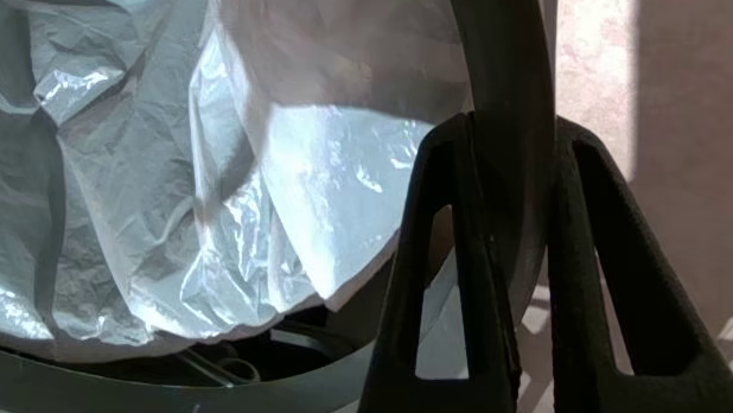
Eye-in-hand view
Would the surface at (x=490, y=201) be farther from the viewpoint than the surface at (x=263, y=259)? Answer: nope
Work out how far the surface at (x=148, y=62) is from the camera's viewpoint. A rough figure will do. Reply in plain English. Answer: Along the camera's viewing axis, the surface at (x=148, y=62) is 22 cm out.
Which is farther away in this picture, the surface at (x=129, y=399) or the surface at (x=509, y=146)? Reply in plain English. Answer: Of the surface at (x=129, y=399) and the surface at (x=509, y=146), the one with the larger depth is the surface at (x=129, y=399).
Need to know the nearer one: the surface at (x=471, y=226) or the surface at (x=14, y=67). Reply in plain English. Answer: Measured from the camera, the closer of the surface at (x=471, y=226) and the surface at (x=14, y=67) is the surface at (x=471, y=226).
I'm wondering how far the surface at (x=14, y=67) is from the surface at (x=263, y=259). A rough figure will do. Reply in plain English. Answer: Straight-line distance, the surface at (x=263, y=259) to the surface at (x=14, y=67): 9 cm.
